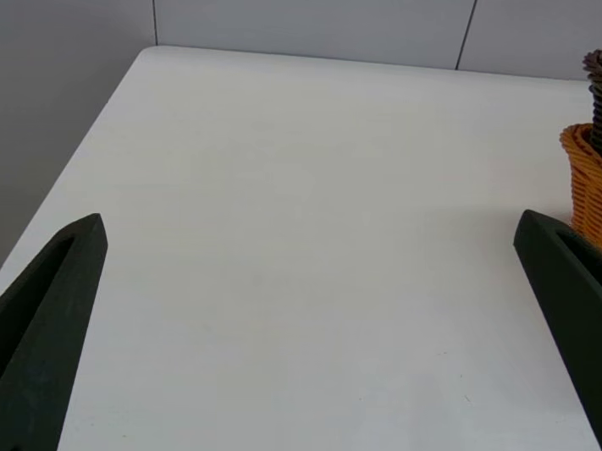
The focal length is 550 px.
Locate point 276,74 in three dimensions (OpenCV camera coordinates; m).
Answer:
(-0.031, -0.186, 0.682)

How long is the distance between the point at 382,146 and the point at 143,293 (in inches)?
11.82

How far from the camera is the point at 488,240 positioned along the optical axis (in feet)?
1.534

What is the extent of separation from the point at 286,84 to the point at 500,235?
1.053 feet

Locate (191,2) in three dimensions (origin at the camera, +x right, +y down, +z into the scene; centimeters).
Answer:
(-13.6, -27.6, 68.5)

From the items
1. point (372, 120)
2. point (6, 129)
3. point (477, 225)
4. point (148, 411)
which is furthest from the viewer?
point (6, 129)

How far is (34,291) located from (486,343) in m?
0.342

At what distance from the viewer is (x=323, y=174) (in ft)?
1.704

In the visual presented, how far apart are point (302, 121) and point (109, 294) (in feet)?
0.997

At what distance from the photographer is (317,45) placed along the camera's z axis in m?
0.717

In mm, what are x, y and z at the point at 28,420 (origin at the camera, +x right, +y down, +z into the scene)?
(-39, 28, 75)

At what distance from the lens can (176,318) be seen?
0.365m

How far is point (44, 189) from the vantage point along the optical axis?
0.877 meters

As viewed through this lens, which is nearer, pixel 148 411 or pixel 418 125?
pixel 148 411

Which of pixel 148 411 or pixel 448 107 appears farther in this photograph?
pixel 448 107

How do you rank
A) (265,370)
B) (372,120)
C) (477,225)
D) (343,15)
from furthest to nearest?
(343,15)
(372,120)
(477,225)
(265,370)

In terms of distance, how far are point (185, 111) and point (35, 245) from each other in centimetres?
24.4

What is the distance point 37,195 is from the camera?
888 millimetres

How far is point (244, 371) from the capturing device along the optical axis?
0.339 meters

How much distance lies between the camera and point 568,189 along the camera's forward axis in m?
0.540

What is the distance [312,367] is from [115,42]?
558 mm

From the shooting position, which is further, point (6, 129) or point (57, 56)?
point (6, 129)

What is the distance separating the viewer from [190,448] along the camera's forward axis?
11.58 inches
